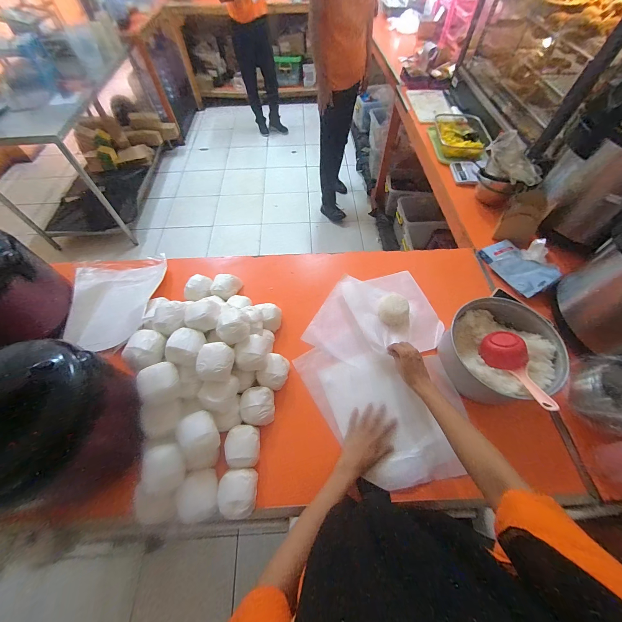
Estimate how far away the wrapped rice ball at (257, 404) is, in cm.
59.6
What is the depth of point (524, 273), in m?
0.808
